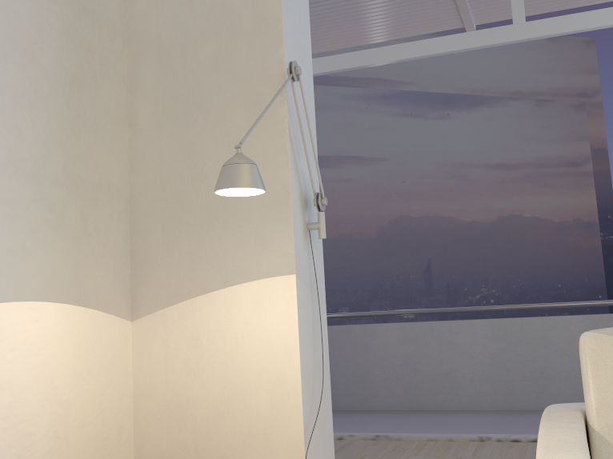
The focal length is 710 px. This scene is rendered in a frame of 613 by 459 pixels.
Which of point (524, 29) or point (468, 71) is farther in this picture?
point (468, 71)

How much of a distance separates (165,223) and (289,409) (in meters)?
0.88

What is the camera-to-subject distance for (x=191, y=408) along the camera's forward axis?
274cm

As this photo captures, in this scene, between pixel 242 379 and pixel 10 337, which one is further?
pixel 242 379

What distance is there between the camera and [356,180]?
9890 millimetres

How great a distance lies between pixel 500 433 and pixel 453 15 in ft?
11.9

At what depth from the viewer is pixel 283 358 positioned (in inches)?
104

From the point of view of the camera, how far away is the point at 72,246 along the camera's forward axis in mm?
2538

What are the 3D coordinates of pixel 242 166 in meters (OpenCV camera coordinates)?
(-0.19, -0.18, 2.04)

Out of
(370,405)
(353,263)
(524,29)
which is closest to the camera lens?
(524,29)

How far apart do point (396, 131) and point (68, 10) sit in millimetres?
7926

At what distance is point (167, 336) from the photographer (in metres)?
2.80

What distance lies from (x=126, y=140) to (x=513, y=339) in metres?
4.06

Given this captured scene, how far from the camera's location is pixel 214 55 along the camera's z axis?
2.83 metres

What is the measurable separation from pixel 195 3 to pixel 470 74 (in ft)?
29.9

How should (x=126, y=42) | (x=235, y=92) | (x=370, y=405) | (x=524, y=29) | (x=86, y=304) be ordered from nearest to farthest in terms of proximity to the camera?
(x=86, y=304), (x=235, y=92), (x=126, y=42), (x=524, y=29), (x=370, y=405)

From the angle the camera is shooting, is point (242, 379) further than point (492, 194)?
No

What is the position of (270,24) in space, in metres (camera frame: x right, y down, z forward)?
(-0.14, -0.81, 2.76)

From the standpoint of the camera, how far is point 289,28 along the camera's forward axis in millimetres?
2814

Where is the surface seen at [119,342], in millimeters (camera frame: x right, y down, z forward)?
(-726, 439, 2768)

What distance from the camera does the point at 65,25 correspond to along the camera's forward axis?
2.59m

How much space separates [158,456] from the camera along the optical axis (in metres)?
2.77

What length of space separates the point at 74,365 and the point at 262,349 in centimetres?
67
